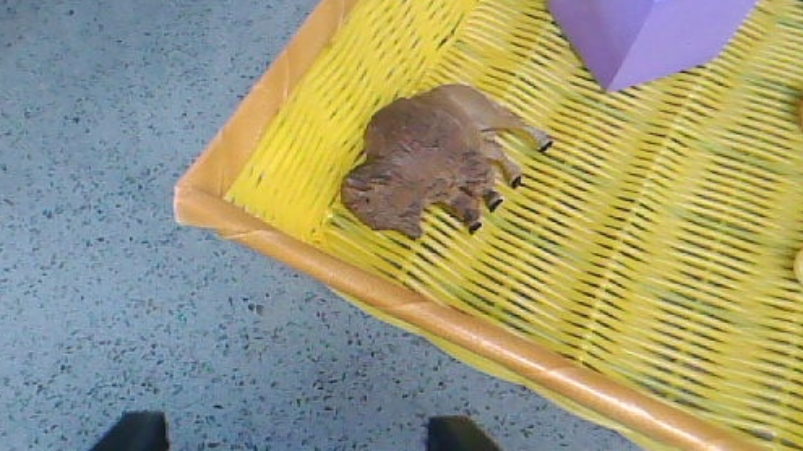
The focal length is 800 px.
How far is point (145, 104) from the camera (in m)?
0.365
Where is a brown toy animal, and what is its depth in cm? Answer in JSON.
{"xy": [433, 148], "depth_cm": 31.2}
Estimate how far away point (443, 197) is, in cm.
31.2
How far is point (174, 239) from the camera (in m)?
0.331
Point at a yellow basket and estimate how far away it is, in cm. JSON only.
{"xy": [628, 287], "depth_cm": 31.3}
